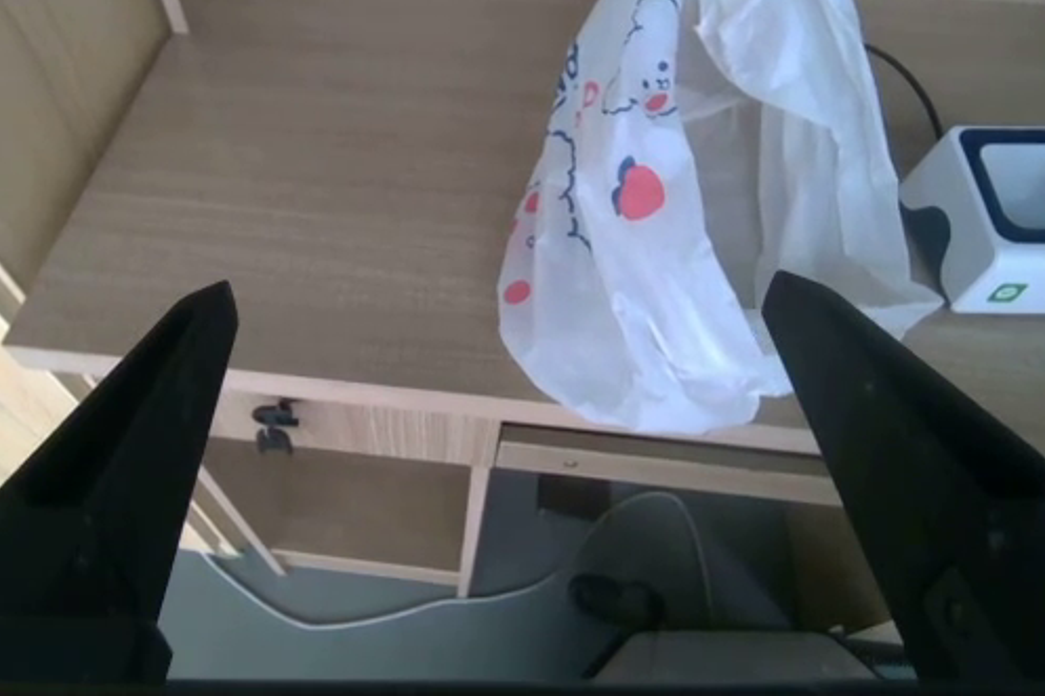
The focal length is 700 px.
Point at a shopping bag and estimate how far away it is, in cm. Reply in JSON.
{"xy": [686, 213], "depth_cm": 32.2}
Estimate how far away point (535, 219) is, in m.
0.442
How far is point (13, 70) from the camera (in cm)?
45.3
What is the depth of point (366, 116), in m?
0.559
